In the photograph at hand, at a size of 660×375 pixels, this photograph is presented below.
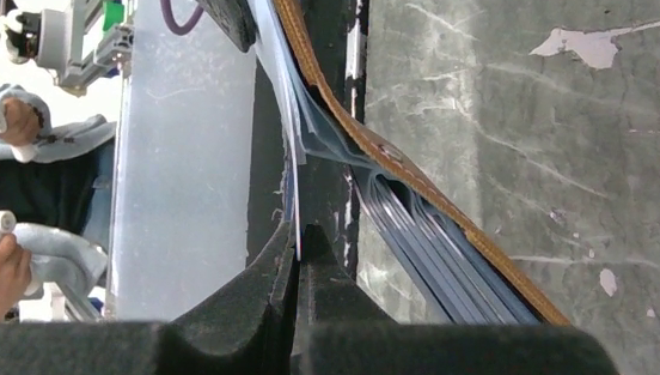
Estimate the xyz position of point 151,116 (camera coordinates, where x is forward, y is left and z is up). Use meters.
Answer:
(0.610, 0.213, 0.084)

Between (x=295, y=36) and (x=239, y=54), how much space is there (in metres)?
0.31

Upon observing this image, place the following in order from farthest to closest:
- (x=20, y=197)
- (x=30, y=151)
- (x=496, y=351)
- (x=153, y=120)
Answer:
(x=20, y=197)
(x=30, y=151)
(x=153, y=120)
(x=496, y=351)

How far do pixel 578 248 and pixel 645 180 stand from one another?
0.03 m

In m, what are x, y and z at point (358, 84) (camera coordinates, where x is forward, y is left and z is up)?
(0.292, -0.016, 0.058)

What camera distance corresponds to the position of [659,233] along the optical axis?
0.16m

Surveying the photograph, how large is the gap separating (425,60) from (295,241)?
153 mm

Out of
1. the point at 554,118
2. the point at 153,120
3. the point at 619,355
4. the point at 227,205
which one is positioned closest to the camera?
the point at 619,355

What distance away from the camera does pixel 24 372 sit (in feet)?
0.10

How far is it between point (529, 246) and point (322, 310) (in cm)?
13.9

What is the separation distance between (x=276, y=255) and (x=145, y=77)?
590 mm

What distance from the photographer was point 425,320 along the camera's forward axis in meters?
0.24

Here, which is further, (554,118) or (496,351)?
(554,118)

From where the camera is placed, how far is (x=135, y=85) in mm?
675

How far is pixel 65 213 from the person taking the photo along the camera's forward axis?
105.3 centimetres

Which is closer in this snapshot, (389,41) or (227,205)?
(389,41)

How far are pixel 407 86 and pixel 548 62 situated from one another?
7.7 centimetres

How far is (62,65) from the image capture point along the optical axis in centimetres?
93.1

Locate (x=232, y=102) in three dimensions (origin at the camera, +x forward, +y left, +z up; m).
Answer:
(0.419, 0.079, 0.069)

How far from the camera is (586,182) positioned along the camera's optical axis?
0.18 metres

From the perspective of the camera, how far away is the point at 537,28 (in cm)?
20.1

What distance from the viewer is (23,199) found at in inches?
40.54

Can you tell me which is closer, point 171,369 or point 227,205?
point 171,369
